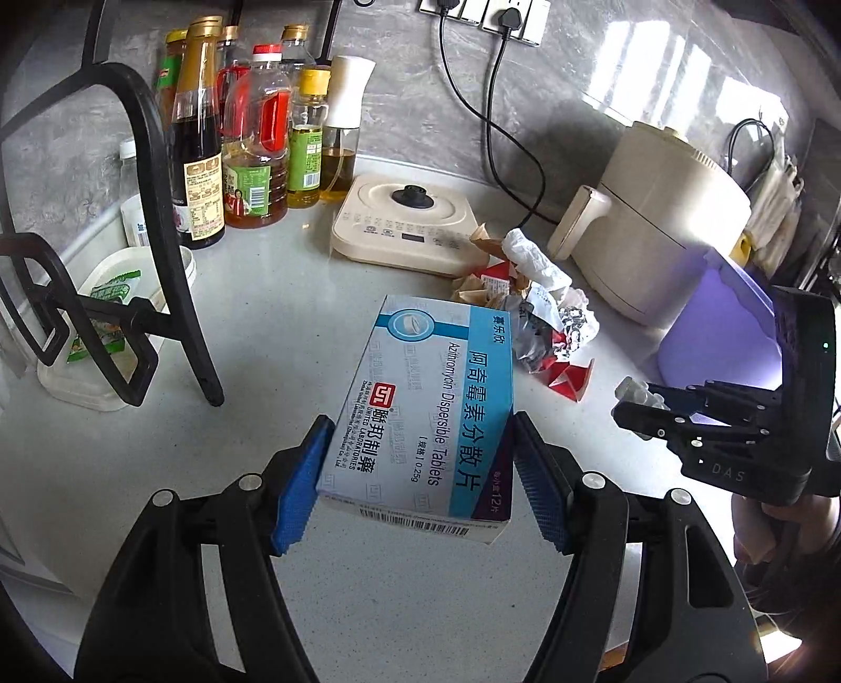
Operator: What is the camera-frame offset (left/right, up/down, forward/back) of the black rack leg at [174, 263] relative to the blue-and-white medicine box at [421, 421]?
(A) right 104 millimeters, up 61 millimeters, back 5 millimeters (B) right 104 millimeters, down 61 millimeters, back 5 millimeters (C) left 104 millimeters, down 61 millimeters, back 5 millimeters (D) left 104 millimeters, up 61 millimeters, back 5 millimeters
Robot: D
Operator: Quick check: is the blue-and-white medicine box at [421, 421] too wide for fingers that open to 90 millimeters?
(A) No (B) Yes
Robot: A
